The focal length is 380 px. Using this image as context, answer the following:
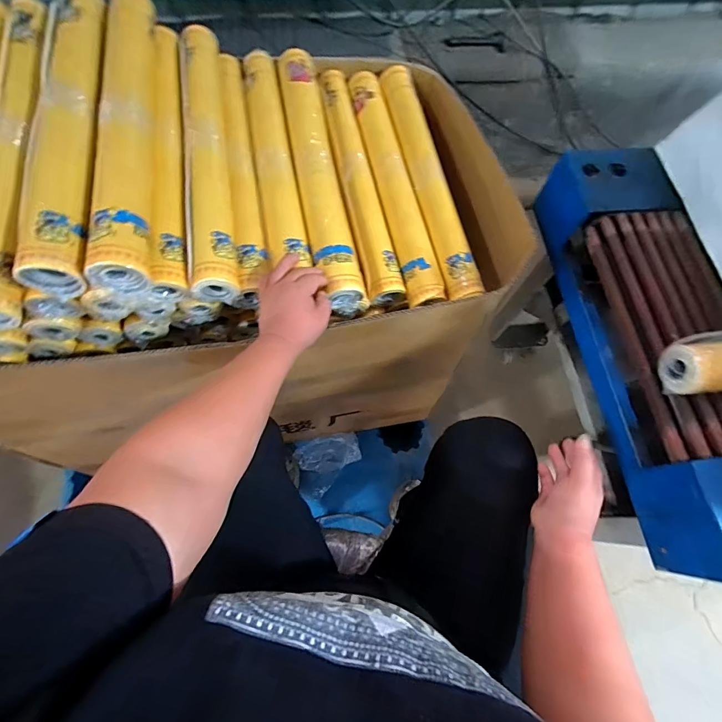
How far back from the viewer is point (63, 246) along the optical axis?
432 mm

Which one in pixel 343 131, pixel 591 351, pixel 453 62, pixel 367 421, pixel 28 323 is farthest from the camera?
pixel 453 62

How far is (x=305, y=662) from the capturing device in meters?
0.223

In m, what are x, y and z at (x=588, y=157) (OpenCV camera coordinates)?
(0.382, -0.342, 0.641)

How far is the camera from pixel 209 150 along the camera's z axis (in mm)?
583

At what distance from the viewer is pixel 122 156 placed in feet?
1.627

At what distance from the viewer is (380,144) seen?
0.705 metres

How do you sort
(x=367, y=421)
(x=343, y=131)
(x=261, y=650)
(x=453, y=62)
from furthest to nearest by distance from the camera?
(x=453, y=62)
(x=367, y=421)
(x=343, y=131)
(x=261, y=650)

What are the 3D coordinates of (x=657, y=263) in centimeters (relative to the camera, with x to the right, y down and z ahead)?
(45.7, -15.0, 58.7)

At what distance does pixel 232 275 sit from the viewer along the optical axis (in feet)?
1.684

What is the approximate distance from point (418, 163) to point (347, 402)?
0.507 m

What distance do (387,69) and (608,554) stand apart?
1.364 meters

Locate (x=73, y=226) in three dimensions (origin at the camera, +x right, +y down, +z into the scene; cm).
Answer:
(-34.2, -16.0, 45.4)

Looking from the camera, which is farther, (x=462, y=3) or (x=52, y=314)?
(x=462, y=3)

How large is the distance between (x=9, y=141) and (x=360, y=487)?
926mm

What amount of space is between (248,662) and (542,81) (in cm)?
164.8

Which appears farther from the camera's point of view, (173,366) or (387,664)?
(173,366)

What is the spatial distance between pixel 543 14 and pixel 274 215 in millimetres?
1292

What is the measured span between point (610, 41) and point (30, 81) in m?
1.599

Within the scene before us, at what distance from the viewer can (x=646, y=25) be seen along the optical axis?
1.195m

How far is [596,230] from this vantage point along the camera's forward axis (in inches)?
24.49

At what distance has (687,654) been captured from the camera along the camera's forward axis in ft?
3.352

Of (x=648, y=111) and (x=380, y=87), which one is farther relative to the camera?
(x=648, y=111)
